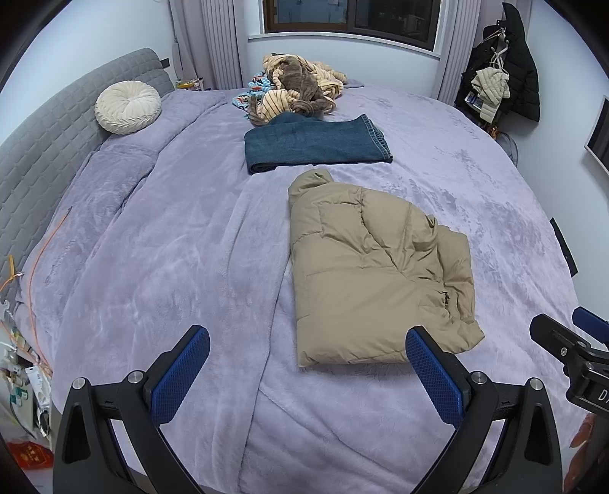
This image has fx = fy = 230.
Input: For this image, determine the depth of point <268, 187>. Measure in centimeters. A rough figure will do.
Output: It's roughly 64cm from the lens.
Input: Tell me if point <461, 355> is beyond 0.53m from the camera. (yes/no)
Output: No
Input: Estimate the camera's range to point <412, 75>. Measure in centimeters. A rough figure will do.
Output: I'd estimate 134cm.
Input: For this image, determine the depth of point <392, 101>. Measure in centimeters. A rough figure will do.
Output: Looks like 107cm.
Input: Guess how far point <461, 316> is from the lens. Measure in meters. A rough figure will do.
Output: The camera is 0.33m from point <461, 316>.
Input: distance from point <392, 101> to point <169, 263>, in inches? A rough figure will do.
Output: 54in or so.
